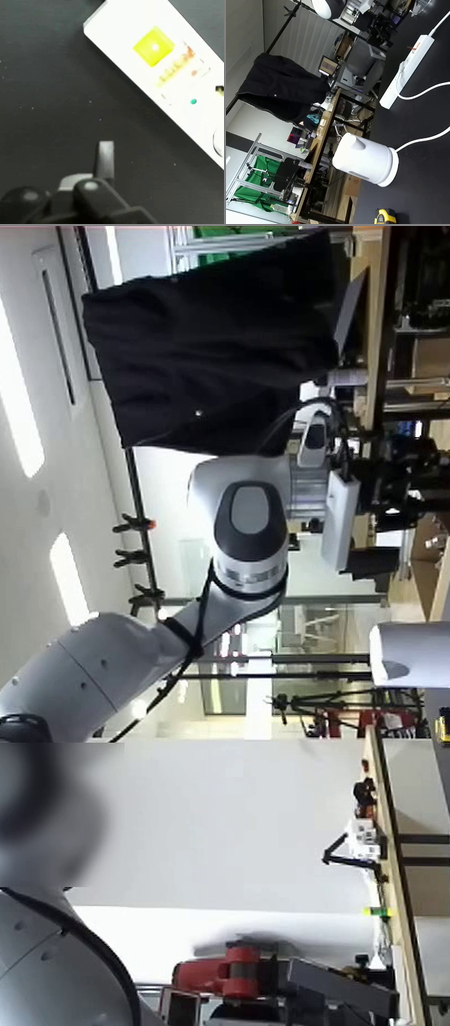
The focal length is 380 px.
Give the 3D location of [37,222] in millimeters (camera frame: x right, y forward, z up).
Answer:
(-21, 106, -31)

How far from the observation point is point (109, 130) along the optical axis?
0.979 ft

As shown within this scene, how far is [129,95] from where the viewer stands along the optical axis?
0.289 metres

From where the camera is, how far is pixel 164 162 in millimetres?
310

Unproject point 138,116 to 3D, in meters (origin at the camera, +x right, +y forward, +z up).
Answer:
(0.020, 0.295, -0.003)

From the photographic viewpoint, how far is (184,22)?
267 millimetres

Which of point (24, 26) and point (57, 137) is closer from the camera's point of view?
point (24, 26)

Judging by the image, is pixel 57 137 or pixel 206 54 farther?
pixel 57 137

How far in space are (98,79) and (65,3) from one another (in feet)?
0.193

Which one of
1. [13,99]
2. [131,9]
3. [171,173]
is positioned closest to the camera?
[131,9]

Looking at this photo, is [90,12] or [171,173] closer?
[90,12]

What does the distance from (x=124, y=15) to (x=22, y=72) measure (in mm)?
84

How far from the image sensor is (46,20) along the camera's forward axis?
10.51 inches

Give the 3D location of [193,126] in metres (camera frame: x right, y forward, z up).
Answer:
(0.060, 0.278, -0.011)

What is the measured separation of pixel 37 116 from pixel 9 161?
0.046 m

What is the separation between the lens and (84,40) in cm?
27.2

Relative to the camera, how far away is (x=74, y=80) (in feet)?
0.928

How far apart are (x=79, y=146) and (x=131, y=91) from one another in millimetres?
61

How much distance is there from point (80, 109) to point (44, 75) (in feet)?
0.123

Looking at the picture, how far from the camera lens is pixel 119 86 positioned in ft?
0.938

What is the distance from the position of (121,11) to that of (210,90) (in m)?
0.083

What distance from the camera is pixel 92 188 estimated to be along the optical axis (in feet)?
0.398

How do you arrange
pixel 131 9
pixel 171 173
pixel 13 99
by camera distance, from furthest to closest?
pixel 171 173 → pixel 13 99 → pixel 131 9
